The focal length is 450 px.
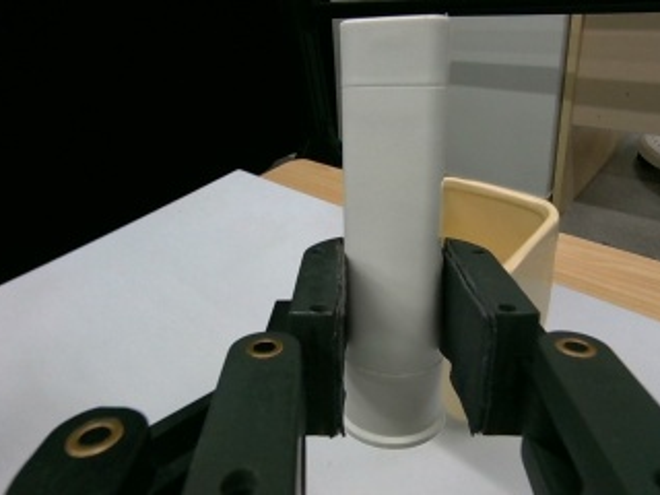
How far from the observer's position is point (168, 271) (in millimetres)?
439

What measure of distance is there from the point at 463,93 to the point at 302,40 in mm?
531

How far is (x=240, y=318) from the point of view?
363 millimetres

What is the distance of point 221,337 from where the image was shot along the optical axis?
349 mm

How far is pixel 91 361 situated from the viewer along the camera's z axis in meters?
0.353

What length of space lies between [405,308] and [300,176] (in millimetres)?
530

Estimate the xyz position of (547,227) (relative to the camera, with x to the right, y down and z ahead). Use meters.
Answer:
(0.103, -0.009, 0.206)

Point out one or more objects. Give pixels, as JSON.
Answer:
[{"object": "tube", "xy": [394, 217]}]

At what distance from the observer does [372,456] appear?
0.245 meters

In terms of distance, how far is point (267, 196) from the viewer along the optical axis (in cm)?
53.1

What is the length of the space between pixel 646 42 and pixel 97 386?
4.262 feet

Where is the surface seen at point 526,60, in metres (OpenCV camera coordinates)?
(0.553, -0.524, 1.220)

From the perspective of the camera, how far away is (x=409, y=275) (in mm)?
87

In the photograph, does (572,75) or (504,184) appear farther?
(504,184)

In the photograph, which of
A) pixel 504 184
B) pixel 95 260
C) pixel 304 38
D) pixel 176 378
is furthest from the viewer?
pixel 504 184

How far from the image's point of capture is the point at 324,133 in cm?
153.7

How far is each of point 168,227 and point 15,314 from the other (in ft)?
0.529

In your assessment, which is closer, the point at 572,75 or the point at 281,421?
the point at 281,421
